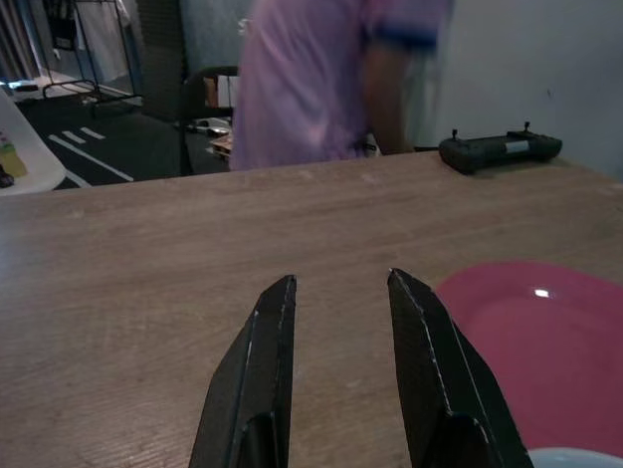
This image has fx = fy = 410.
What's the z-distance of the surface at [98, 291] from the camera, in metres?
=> 0.363 m
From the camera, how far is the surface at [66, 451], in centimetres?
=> 23.7 cm
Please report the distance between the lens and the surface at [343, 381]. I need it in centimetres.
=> 28.1 cm
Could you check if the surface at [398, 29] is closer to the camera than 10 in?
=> no
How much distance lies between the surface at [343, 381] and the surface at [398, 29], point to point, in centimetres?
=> 59.8 cm
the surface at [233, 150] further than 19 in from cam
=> yes
